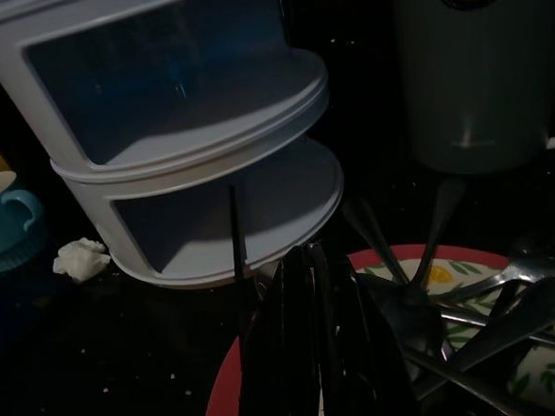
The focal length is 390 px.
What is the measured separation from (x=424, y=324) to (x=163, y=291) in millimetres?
201

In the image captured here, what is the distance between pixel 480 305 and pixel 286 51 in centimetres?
28.3

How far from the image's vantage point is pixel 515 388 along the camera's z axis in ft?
0.557

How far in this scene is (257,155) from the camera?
23.9 centimetres

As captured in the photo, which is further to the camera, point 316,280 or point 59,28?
point 59,28

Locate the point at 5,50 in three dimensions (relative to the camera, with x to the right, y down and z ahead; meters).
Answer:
(-0.141, -0.082, 0.195)

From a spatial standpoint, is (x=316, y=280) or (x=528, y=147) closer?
(x=316, y=280)

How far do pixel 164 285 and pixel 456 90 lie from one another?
0.872 ft

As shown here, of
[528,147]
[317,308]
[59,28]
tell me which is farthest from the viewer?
[528,147]

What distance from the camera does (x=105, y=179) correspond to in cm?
23.5

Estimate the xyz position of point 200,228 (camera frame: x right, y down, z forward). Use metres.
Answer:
(-0.066, 0.018, 0.331)

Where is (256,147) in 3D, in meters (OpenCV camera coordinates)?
(-0.013, -0.037, 0.237)

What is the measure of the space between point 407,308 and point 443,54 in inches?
7.26

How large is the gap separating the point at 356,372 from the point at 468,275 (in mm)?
180

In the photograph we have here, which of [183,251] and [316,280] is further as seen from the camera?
[183,251]

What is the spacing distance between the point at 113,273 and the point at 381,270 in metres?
0.229

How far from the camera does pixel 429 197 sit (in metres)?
0.310

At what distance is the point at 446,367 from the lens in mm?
157

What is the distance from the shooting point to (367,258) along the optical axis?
25.1 cm

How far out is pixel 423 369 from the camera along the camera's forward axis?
159mm

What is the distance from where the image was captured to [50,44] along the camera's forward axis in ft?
0.703

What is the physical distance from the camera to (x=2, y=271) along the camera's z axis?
1.242 ft

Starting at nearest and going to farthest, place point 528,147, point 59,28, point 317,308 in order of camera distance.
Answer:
point 317,308, point 59,28, point 528,147
